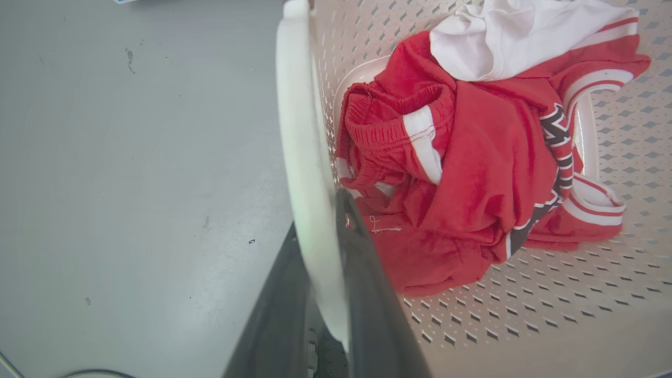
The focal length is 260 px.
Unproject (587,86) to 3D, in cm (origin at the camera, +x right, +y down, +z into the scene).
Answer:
(20.4, -7.5, 19.8)

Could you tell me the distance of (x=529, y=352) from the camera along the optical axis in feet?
0.427

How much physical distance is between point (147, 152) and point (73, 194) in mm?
93

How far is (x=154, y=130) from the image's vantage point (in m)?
0.241

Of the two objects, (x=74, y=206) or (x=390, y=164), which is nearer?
(x=390, y=164)

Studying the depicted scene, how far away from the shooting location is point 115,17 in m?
0.240

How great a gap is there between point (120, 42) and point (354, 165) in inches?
10.21

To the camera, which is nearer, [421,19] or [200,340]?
[421,19]

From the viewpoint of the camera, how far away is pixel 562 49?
0.201 meters

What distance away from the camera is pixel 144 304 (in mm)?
242

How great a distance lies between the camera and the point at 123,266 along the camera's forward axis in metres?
0.241

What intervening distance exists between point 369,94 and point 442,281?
16.0cm

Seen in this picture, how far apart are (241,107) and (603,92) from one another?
1.107 feet

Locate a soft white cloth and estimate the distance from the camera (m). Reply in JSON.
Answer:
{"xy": [504, 36], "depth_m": 0.187}

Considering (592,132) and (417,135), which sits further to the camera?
(592,132)

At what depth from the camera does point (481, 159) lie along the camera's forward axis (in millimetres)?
163

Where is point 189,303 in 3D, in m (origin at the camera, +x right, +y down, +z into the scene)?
(-0.140, 0.119, 0.242)

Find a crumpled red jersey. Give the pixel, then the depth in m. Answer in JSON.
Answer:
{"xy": [472, 174], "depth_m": 0.164}

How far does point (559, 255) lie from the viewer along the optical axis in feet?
0.693
